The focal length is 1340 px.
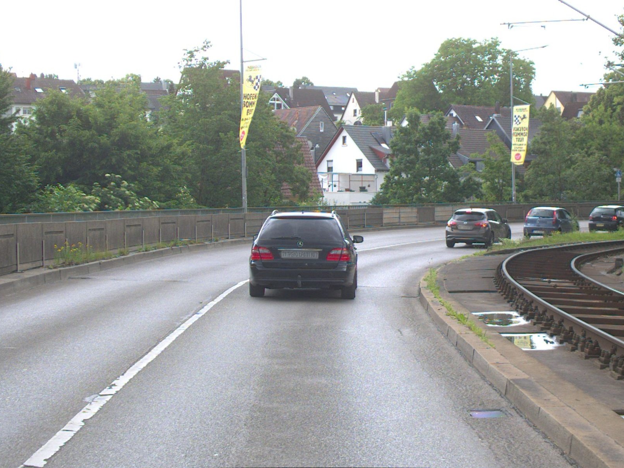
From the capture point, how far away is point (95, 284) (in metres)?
25.4

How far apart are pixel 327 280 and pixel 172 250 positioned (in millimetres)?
16677

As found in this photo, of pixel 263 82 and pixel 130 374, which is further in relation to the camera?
pixel 263 82

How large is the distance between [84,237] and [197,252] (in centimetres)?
1107

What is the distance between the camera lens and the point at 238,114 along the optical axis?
204 ft

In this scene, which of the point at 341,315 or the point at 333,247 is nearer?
the point at 341,315

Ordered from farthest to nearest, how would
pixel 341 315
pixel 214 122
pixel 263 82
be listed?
1. pixel 214 122
2. pixel 263 82
3. pixel 341 315

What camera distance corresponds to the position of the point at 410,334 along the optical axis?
655 inches

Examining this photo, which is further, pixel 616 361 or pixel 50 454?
pixel 616 361

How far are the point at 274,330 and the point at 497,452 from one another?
835 centimetres

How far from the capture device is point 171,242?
39.1 m

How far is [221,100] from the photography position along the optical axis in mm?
63945

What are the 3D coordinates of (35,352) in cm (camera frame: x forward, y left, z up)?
(1386, 287, -122)

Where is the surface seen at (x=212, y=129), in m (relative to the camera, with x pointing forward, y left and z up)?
(62.18, 4.62, 4.85)

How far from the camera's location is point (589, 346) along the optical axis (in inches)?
518

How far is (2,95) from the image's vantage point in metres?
48.9

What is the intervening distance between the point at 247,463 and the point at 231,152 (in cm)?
5706

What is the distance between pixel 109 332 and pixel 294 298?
285 inches

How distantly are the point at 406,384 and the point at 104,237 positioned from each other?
67.3 feet

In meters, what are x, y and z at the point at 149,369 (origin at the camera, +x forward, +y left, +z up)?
(12.67, 1.54, -1.27)

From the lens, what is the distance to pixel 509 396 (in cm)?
1103

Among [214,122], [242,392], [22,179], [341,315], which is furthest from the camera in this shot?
[214,122]

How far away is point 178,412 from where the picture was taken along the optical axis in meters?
10.1
